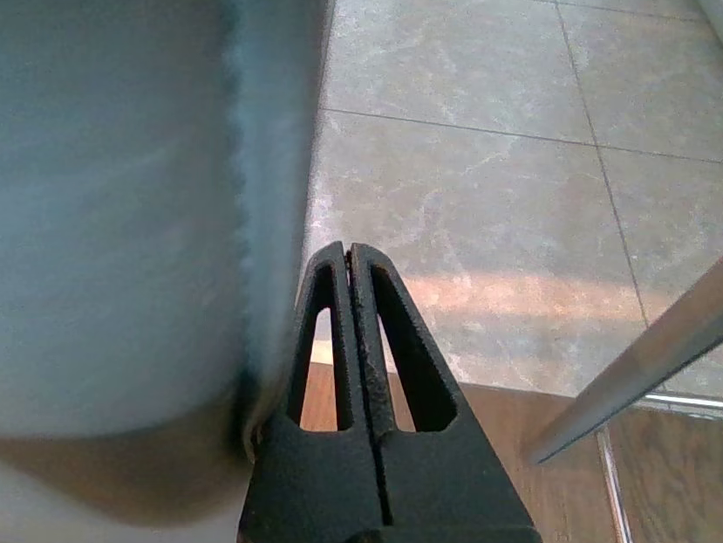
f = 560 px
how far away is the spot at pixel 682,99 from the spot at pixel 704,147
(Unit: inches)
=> 6.9
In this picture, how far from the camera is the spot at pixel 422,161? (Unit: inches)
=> 45.9
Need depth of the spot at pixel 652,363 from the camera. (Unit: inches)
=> 22.2
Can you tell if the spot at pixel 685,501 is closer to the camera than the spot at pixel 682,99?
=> Yes.
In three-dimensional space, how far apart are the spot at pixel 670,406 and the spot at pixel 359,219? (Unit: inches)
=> 23.1
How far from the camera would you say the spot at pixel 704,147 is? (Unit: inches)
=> 51.8
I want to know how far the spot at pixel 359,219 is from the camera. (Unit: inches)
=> 41.2
